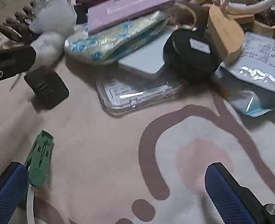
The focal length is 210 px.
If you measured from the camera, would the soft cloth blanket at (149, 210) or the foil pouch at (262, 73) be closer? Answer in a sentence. Between the soft cloth blanket at (149, 210) and the foil pouch at (262, 73), the lens is nearest to the soft cloth blanket.
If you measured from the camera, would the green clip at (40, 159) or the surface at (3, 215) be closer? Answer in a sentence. Between the green clip at (40, 159) and the surface at (3, 215), the lens is nearest to the surface at (3, 215).
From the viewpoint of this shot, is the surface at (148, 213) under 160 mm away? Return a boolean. True
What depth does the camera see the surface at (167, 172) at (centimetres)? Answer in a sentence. Seen from the camera, the surface at (167, 172) lies at a depth of 13.0 cm.
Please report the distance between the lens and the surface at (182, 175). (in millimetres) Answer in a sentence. In camera coordinates, the surface at (182, 175) has a depth of 129 mm.
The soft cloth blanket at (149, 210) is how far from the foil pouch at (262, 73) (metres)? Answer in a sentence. From the foil pouch at (262, 73) to the soft cloth blanket at (149, 210) it is 0.138 m.
